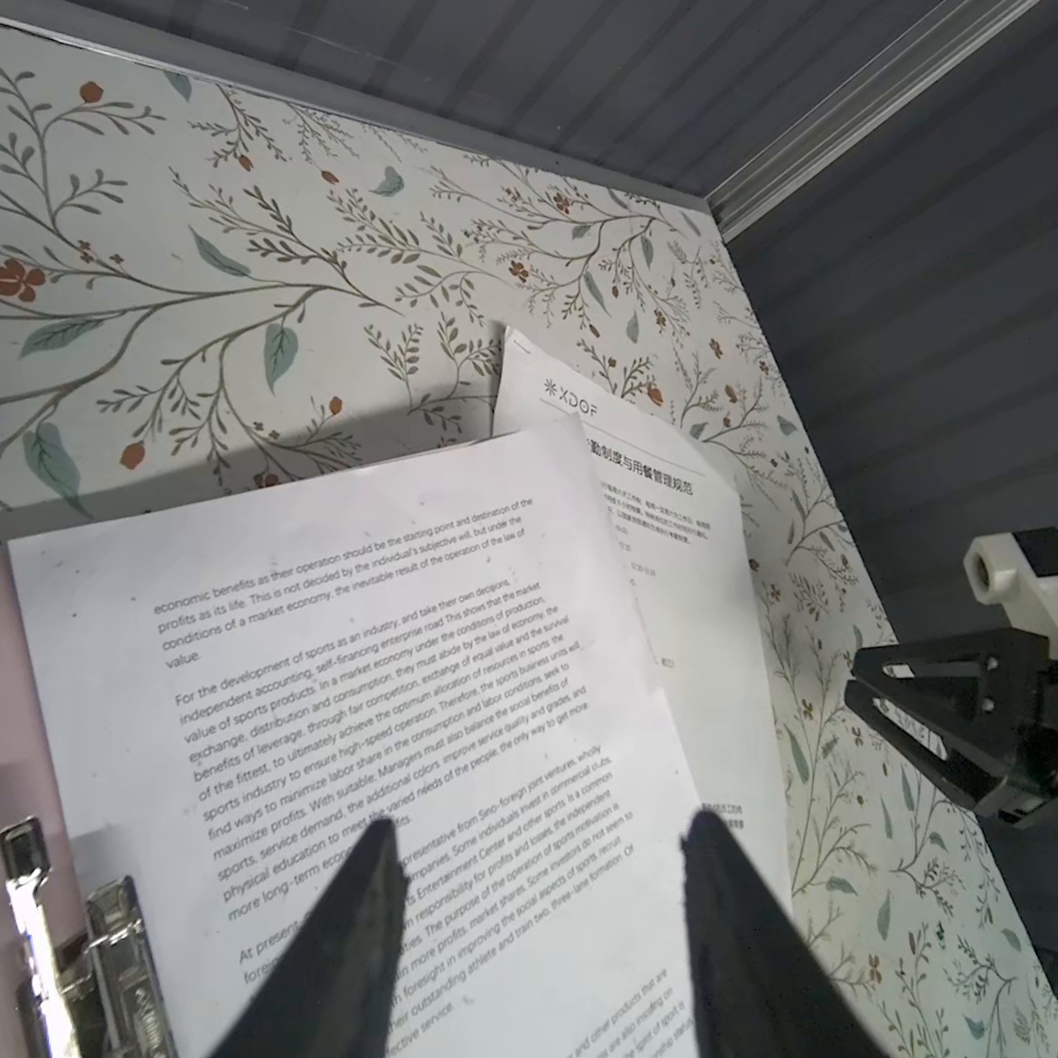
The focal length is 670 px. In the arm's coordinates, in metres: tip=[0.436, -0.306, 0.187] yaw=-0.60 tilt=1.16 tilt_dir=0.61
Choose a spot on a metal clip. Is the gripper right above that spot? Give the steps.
Metal clip: pixel (91, 989)
Spot straight below the gripper: (193, 898)
Offset right in the picture: about -0.022 m
Offset up in the picture: about -0.020 m
Picture right, in the arm's axes = (cos(yaw), sin(yaw)) = (cos(-0.60), sin(-0.60)) = (0.825, -0.565)
Picture up, in the arm's axes = (-sin(yaw), cos(yaw)) = (0.565, 0.825)
Move = offset right * picture right + offset up * picture up = -0.022 * (0.825, -0.565) + (-0.020) * (0.565, 0.825) = (-0.029, -0.004) m
New position = tip + move = (0.436, -0.306) + (-0.029, -0.004) = (0.407, -0.310) m
Length of the move = sqrt((-0.029)^2 + (-0.004)^2) = 0.029 m
Lined up (within 0.02 m)? 0.029 >= 0.02, so no
